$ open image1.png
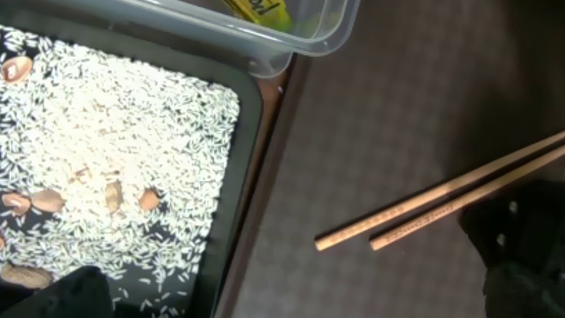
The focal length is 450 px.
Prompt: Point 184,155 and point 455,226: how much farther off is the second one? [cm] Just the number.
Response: 5.4

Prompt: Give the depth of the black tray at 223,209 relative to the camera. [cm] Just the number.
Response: 31.3

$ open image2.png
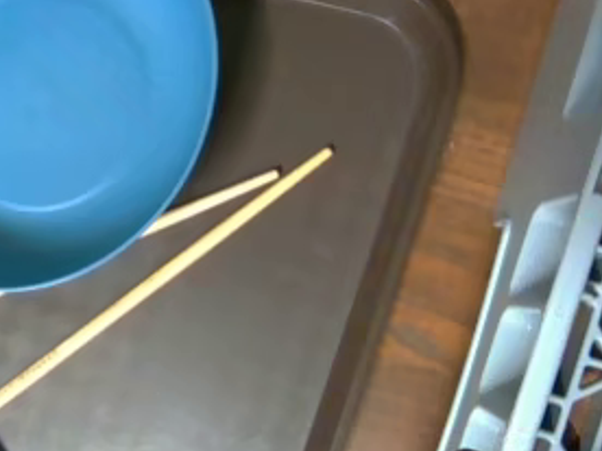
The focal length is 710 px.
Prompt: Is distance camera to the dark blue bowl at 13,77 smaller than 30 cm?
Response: no

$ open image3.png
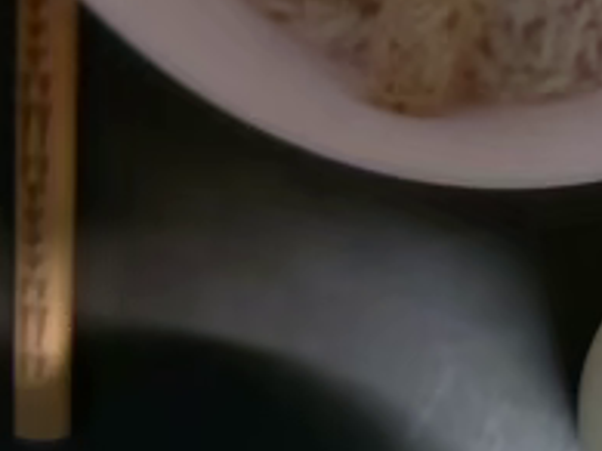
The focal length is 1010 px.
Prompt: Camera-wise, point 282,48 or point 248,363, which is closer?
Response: point 282,48

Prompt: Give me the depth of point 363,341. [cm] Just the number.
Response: 16.3

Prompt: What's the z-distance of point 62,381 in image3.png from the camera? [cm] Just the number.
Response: 16.4

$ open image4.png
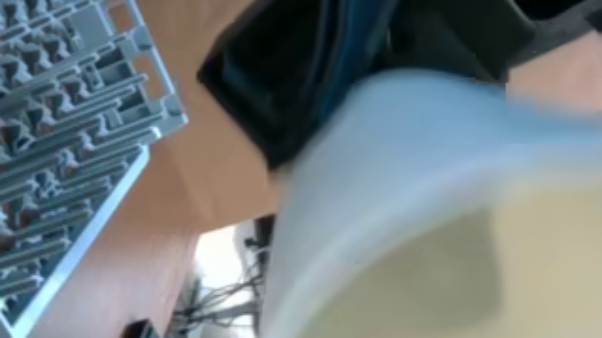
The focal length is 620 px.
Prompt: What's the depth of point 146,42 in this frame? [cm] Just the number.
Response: 78.0

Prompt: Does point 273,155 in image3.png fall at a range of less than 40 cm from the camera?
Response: yes

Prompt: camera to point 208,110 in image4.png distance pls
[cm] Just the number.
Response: 98.8

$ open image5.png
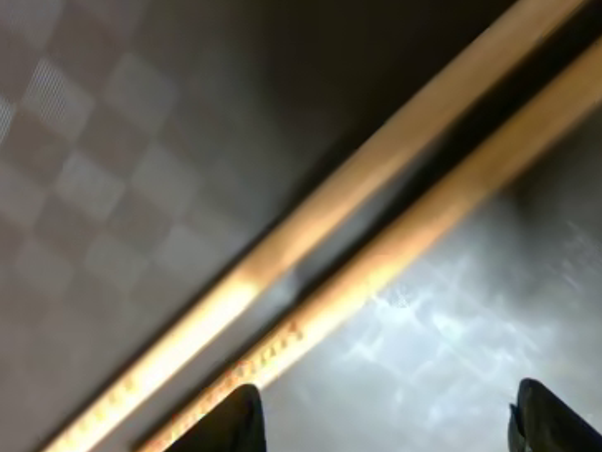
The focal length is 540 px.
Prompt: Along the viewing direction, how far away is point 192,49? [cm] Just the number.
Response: 10.1

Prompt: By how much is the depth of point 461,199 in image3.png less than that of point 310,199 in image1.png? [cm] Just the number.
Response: 17.0

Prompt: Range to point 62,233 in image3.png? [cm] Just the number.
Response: 16.1

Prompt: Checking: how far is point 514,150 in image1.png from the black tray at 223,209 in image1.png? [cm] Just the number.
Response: 24.6

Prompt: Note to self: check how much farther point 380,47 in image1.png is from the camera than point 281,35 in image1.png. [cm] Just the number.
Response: 12.2

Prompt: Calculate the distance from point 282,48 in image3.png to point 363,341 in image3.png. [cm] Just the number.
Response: 5.2

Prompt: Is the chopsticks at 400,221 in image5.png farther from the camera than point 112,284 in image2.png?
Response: no

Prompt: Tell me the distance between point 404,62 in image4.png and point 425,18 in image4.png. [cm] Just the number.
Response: 1.7

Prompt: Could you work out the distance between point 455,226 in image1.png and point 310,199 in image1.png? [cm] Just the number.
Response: 12.5

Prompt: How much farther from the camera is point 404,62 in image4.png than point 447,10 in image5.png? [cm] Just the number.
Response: 10.2

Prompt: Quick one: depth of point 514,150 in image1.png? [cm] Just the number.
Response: 37.0

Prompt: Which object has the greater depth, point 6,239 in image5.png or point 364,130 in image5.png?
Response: point 6,239 in image5.png

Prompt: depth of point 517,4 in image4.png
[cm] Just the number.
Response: 19.6

